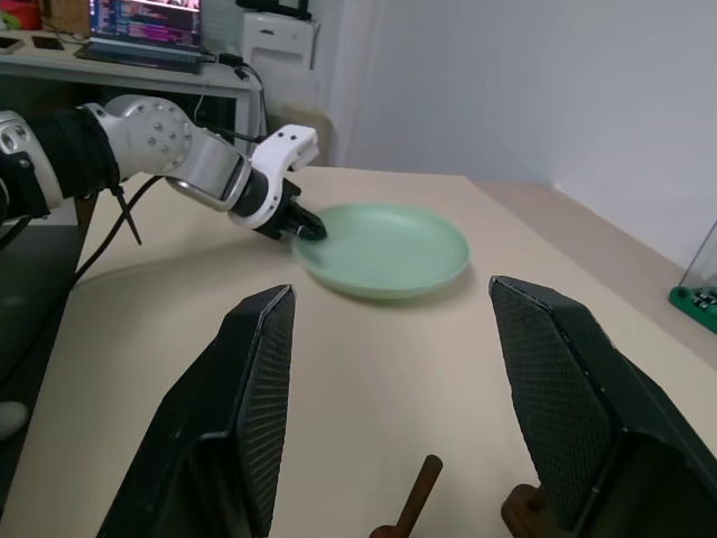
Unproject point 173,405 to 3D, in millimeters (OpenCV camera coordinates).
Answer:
(-25, 19, 62)

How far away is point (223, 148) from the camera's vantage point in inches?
15.75

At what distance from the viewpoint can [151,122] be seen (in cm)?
34.8

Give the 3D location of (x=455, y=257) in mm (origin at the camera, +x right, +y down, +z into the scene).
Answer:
(122, -14, 527)

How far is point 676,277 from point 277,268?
0.572 metres

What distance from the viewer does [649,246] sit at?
2.359 ft

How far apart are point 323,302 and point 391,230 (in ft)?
0.651

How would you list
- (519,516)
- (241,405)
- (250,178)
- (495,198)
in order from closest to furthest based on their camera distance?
1. (241,405)
2. (519,516)
3. (250,178)
4. (495,198)

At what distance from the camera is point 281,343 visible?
8.4cm

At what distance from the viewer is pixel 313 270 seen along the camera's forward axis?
0.443 metres

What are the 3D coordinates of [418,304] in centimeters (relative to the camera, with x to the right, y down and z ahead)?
(6.6, 3.6, 44.4)

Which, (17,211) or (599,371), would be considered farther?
(17,211)

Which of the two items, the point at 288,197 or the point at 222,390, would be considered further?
the point at 288,197

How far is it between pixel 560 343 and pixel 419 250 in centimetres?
48.2

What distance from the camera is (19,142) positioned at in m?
0.295

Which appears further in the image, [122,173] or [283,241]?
[283,241]

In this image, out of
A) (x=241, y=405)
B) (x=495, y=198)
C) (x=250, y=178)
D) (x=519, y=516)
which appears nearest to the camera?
(x=241, y=405)

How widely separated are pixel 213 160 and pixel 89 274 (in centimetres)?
15.2

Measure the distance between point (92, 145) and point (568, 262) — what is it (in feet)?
1.870

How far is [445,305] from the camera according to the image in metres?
0.452

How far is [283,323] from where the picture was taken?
0.087 metres

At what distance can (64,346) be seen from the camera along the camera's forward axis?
327mm

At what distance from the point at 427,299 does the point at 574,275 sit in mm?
250
